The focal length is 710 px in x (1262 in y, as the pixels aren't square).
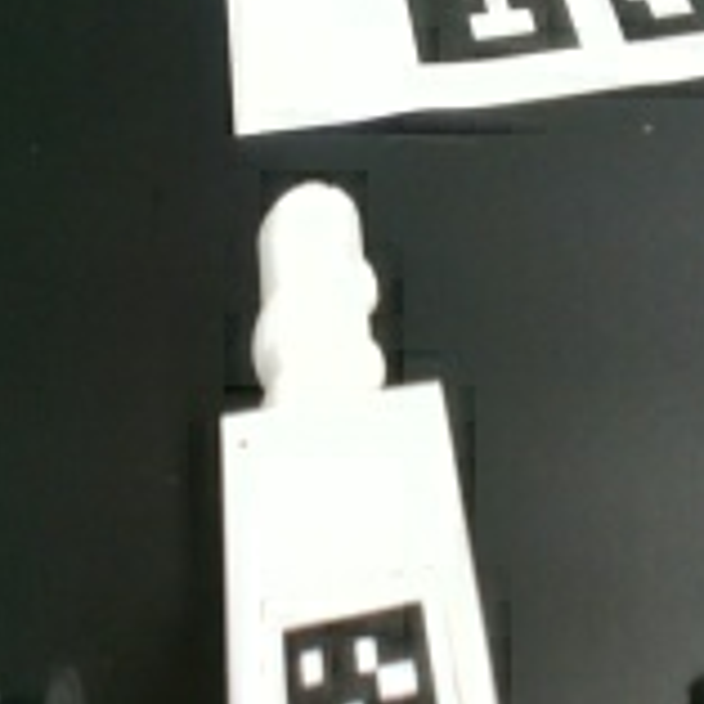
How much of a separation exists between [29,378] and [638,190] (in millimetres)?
150

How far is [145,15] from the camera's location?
0.20m

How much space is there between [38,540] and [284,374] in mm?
56

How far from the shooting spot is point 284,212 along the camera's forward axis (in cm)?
13.2

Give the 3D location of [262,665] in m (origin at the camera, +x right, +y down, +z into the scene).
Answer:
(-0.012, 0.024, 0.094)

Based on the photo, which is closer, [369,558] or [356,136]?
[369,558]

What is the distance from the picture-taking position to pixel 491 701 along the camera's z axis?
93mm

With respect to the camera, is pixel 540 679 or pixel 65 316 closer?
pixel 540 679

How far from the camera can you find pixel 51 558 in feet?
0.45

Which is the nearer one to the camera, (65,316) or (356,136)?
(65,316)

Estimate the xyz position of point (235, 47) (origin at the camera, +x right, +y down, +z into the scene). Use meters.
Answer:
(-0.033, -0.048, 0.199)

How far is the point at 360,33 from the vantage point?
20.4 cm

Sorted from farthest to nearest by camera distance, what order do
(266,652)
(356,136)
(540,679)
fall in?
1. (356,136)
2. (540,679)
3. (266,652)

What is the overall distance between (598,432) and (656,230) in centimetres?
4.3

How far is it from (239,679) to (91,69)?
0.13m

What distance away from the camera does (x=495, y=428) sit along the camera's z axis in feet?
0.51

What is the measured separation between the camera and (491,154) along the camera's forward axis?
0.19 meters

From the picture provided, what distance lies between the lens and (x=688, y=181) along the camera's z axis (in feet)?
0.61

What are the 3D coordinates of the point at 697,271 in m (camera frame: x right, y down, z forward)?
(0.084, -0.011, 0.175)

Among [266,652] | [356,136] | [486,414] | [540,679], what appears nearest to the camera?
[266,652]

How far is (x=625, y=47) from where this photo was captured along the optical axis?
20.7cm

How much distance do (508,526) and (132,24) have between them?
0.432 ft

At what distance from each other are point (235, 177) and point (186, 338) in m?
0.03
